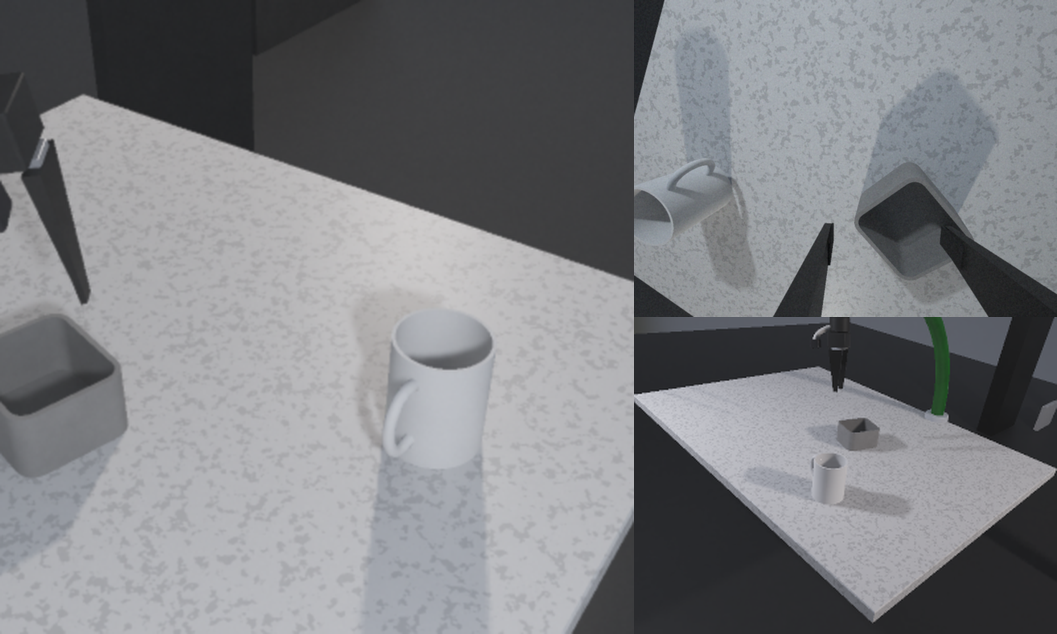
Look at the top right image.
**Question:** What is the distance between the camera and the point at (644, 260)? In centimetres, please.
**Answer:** Looks like 43.0 centimetres.

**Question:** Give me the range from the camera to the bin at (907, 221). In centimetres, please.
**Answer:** Depth: 29.9 centimetres.

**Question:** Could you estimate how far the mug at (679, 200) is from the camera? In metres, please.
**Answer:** About 0.259 metres from the camera.

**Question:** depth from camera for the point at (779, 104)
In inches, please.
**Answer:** Looks like 11.5 inches.

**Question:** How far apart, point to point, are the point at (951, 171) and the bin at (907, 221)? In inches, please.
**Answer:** approx 3.6 inches

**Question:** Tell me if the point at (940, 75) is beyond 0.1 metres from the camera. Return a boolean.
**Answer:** true

